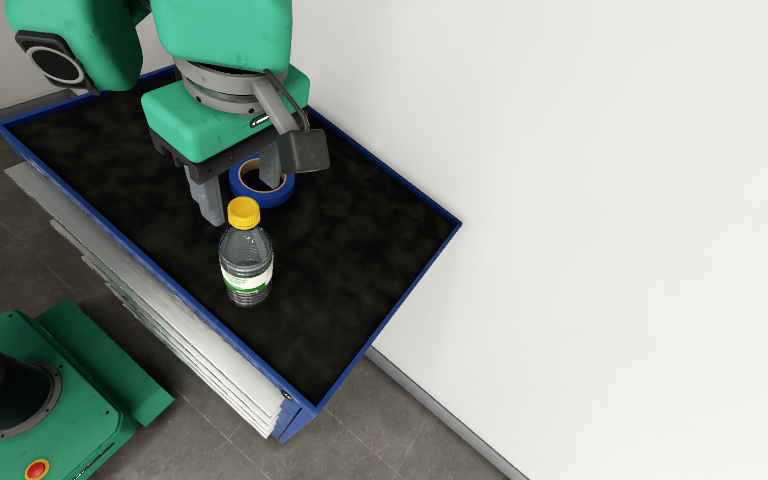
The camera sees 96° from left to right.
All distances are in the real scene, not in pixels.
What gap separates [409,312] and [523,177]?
62.1 centimetres

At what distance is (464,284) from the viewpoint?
2.799ft

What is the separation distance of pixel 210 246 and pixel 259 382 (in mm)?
225

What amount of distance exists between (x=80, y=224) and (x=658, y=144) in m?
0.850

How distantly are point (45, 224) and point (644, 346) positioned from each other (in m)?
2.029

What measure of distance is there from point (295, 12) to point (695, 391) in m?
1.042

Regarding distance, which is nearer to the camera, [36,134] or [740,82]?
[740,82]

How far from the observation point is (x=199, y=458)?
1.162 meters

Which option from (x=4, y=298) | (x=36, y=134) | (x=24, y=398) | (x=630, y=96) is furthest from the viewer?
(x=4, y=298)

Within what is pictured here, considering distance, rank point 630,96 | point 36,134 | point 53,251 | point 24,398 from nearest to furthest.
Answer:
point 630,96 → point 36,134 → point 24,398 → point 53,251

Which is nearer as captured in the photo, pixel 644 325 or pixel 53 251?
pixel 644 325

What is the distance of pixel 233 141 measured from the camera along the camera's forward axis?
0.801 feet

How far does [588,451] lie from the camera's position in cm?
98.5

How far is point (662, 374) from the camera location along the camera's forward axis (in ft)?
2.212

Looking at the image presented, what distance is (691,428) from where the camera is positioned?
71.5 cm

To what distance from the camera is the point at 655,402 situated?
728mm

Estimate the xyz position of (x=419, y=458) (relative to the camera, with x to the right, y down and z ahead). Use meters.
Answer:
(0.139, 0.854, 1.352)

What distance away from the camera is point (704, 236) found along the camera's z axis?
0.488 meters

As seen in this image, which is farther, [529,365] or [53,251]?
[53,251]

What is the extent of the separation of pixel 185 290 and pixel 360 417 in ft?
3.571

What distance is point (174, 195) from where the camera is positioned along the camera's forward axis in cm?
58.3

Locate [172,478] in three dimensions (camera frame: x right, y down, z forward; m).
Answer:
(-0.682, 0.769, 1.116)

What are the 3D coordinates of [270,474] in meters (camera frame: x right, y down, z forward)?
(-0.391, 0.809, 1.194)
